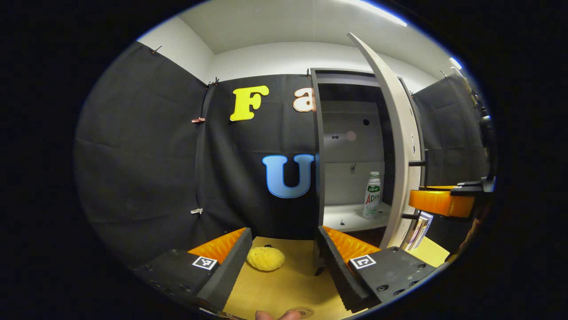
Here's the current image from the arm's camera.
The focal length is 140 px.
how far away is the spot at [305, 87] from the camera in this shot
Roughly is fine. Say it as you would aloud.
Nine hundred twenty millimetres.

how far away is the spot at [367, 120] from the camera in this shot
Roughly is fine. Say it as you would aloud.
Six hundred forty-three millimetres.

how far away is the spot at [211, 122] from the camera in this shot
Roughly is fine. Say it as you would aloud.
Nine hundred nine millimetres.

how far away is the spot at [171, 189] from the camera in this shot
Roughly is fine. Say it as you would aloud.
Six hundred forty-five millimetres.

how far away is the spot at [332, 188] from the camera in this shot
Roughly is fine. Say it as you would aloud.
Six hundred sixty-seven millimetres.

